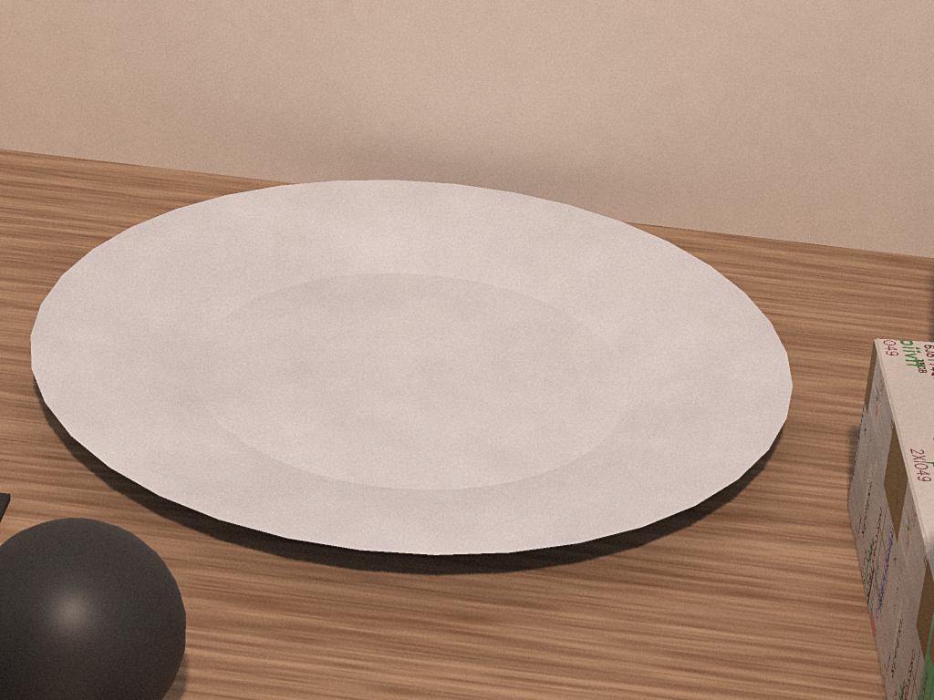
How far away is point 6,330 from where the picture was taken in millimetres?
932

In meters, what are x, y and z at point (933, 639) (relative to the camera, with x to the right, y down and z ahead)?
(0.114, 0.071, 0.661)

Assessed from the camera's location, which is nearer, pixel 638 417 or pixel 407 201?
pixel 638 417

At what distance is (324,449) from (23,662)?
18.9 centimetres

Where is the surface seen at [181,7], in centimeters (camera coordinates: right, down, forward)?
(-10.7, -12.9, 101.9)

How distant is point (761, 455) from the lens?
0.86m

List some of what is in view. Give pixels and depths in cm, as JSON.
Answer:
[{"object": "plate", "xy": [410, 366], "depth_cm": 92.0}]

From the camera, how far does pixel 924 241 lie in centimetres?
102.5

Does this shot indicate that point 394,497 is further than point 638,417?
No

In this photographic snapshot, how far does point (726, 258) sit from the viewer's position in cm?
101.6

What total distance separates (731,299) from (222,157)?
0.22m

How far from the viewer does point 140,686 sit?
71.0 cm

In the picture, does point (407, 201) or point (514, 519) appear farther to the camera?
point (407, 201)

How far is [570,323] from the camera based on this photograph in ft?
3.13

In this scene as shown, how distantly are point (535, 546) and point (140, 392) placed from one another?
15.4 cm

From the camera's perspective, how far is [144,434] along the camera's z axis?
0.85m

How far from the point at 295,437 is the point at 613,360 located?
0.404 ft

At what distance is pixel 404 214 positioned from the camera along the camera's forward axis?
1003mm
